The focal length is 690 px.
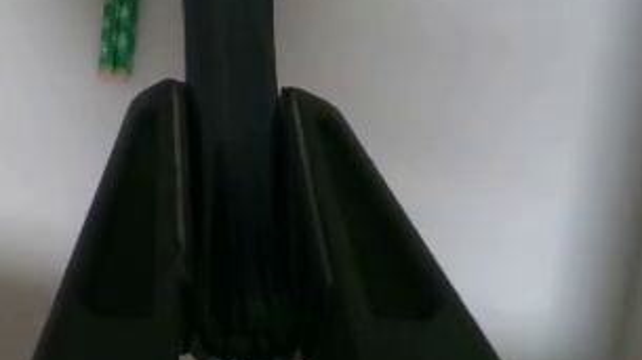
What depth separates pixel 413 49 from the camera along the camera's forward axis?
0.968 feet

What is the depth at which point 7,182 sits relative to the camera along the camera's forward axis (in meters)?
0.269

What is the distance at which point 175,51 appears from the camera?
0.267 meters

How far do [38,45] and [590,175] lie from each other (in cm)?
23.3

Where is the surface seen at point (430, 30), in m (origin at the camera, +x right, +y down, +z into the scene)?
(0.044, -0.063, 0.296)

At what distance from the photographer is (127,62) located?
0.260 metres

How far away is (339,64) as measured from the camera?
29.0 cm

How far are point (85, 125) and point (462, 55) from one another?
0.522 feet

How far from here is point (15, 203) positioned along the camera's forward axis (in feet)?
0.888

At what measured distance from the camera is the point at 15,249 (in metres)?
0.273

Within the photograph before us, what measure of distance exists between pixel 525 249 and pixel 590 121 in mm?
59

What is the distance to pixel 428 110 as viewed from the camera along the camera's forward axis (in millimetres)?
298

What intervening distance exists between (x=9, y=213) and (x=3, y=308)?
0.133 feet

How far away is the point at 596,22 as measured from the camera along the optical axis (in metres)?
0.306

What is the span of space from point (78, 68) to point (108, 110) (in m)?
0.021

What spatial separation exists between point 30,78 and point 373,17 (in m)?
0.145

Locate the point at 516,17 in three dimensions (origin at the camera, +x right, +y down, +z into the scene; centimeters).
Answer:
(7.9, -6.8, 30.1)

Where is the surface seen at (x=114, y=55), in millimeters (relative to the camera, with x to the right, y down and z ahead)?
(-81, -49, 260)
